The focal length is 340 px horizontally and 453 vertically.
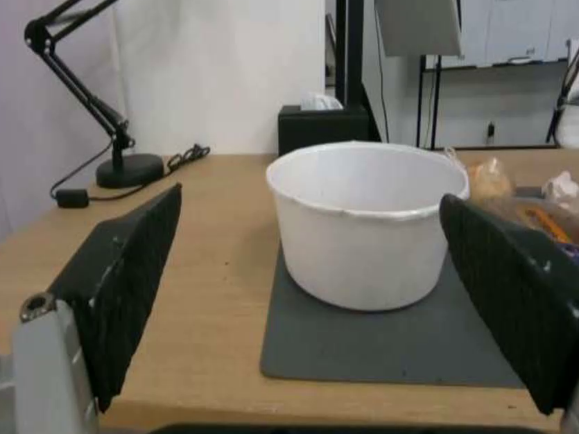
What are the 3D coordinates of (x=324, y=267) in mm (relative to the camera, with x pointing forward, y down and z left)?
(334, 37, -35)

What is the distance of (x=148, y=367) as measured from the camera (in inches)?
11.87

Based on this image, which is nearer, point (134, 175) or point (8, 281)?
point (8, 281)

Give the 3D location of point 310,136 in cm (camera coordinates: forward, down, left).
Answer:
(73.7, -13.3, -4.7)

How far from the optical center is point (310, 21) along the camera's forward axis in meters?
0.78

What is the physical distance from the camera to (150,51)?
2.727ft

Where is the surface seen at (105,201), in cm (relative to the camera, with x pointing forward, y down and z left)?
(62.9, -2.3, 35.1)

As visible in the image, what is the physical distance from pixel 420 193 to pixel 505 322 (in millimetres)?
359

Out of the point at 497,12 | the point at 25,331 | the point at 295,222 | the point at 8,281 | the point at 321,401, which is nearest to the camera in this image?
the point at 25,331

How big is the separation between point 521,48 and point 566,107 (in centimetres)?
67.7

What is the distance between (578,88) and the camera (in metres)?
2.12

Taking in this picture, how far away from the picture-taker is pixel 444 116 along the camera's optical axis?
2925 millimetres

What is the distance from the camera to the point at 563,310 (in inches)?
2.90

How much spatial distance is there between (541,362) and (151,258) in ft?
0.35

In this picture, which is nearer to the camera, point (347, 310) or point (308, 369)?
point (308, 369)

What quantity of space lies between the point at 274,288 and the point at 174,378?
135mm

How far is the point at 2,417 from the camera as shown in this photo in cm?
6.8

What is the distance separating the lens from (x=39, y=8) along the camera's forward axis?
798 millimetres

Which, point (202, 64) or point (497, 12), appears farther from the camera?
point (497, 12)

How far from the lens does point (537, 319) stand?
81 millimetres

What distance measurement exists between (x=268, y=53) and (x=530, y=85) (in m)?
2.94

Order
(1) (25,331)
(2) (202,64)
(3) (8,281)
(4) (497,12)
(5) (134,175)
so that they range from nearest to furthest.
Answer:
(1) (25,331), (3) (8,281), (5) (134,175), (2) (202,64), (4) (497,12)

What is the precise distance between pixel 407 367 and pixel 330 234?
4.26 inches
